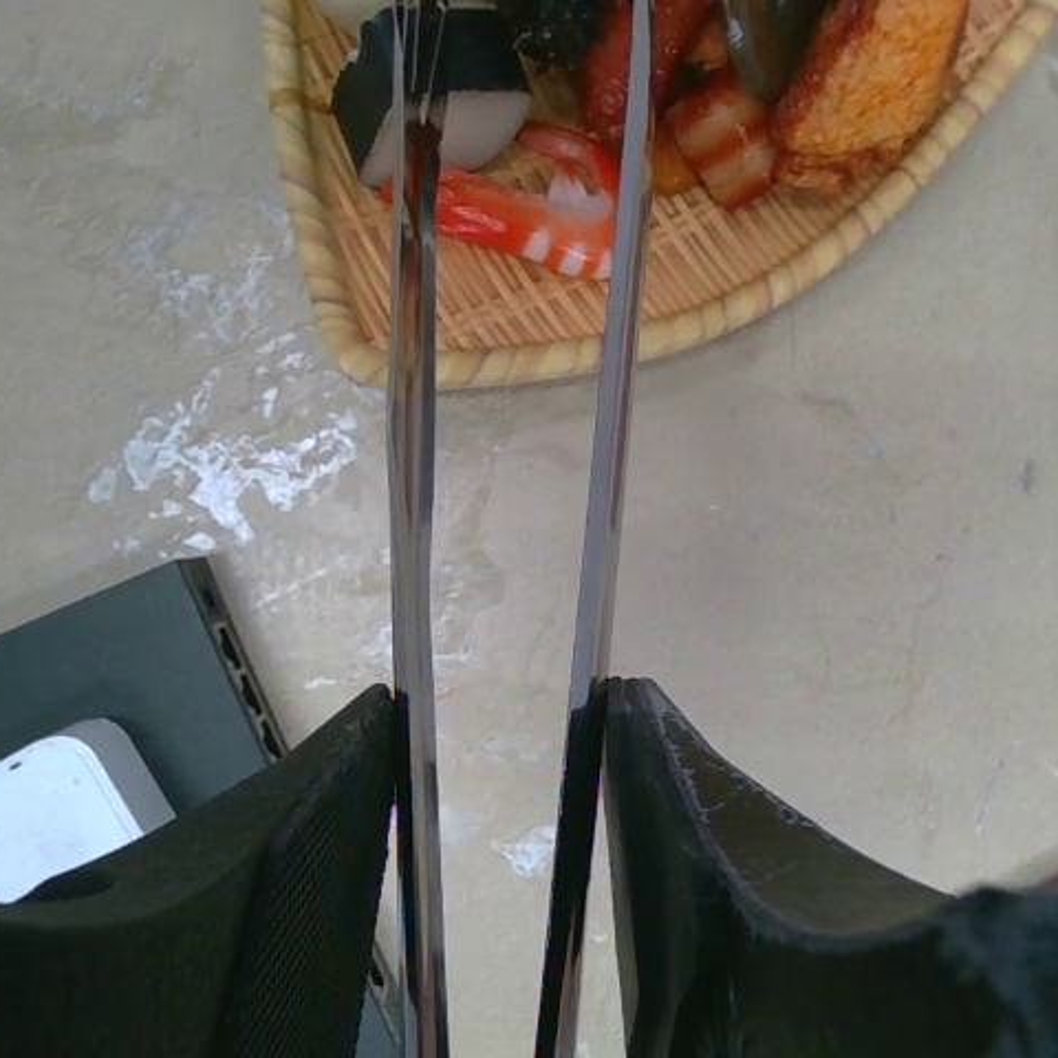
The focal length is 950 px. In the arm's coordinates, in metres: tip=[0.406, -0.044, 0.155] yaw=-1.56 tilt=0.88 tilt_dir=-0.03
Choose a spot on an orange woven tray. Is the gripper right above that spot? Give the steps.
Orange woven tray: at (735, 263)
Where the gripper would land: (513, 633)
Error right in the picture ~ 0.062 m
Error up in the picture ~ 0.109 m
Picture right, in the arm's axes = (cos(yaw), sin(yaw)) = (cos(-1.56), sin(-1.56)) = (0.011, -1.000)
Picture up, in the arm's axes = (-sin(yaw), cos(yaw)) = (1.000, 0.011)
Move = error right * picture right + error up * picture up = 0.062 * (0.011, -1.000) + 0.109 * (1.000, 0.011) = (0.110, -0.061) m
Target = tip + move = (0.406, -0.044) + (0.110, -0.061) = (0.516, -0.105) m
Distance to move = sqrt(0.110**2 + (-0.061)**2) = 0.126 m
Lined up (within 0.02 m)? 0.126 >= 0.02, so no
